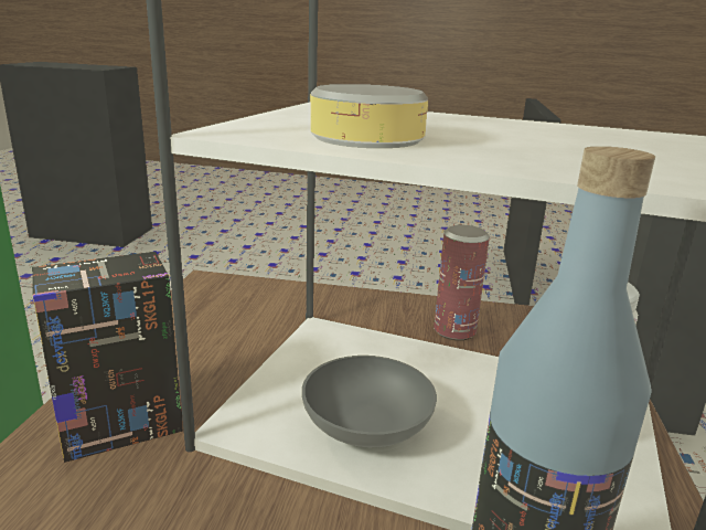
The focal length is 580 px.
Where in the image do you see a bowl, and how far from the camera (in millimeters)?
[368,400], 560 millimeters

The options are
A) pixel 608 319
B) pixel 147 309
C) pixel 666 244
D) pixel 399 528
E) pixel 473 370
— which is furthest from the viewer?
pixel 666 244

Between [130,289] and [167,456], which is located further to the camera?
[167,456]

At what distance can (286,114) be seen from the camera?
52.9 cm

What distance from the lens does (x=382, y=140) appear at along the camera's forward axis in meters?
0.389

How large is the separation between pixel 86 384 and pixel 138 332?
0.191 ft

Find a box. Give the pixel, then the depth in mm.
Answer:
(108, 351), 469 mm

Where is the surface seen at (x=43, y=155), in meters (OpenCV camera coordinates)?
(-1.371, -0.486, 2.556)

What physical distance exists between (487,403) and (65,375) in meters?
0.380

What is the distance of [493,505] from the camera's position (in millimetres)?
319

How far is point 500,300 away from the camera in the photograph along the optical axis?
229.6cm

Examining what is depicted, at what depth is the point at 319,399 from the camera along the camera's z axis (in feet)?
1.777

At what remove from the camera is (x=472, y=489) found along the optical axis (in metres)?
0.461

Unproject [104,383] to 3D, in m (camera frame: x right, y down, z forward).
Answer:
(-0.206, 0.098, 0.477)

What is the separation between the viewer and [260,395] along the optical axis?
0.566 meters

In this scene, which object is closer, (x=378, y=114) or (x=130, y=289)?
(x=378, y=114)

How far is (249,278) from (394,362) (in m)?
0.351

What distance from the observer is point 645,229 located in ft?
4.594

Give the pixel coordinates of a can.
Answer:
(368, 115)

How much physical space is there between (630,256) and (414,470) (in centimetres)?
28.4
